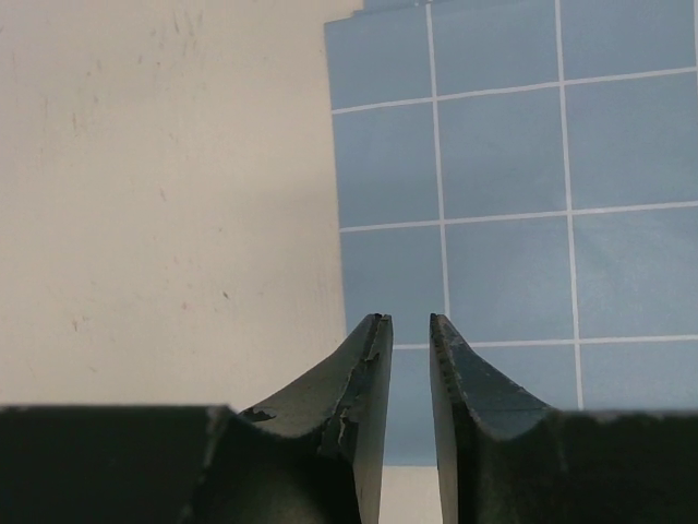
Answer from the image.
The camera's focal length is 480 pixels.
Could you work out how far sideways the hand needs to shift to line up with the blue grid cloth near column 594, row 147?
The off-center distance of the blue grid cloth from the gripper centerline is 4.6 inches right.

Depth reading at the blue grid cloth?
Seen from the camera, the blue grid cloth lies at a depth of 11.8 inches.

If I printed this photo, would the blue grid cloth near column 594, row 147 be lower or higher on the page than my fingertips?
In the photo, the blue grid cloth near column 594, row 147 appears higher than the fingertips.

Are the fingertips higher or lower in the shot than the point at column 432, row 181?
The fingertips are lower in the shot.

